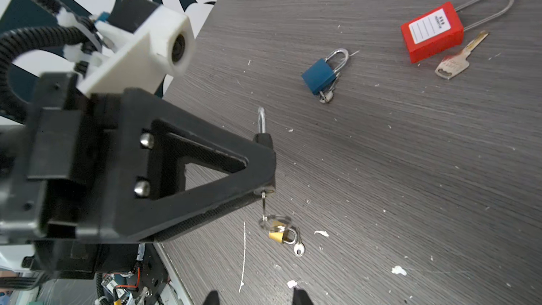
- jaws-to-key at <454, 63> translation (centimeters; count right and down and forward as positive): [+19.6, -6.1, +19.2]
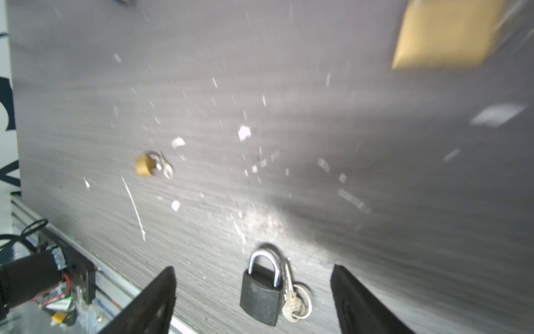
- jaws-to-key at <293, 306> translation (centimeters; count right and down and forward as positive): [+3.1, +6.3, +2.0]
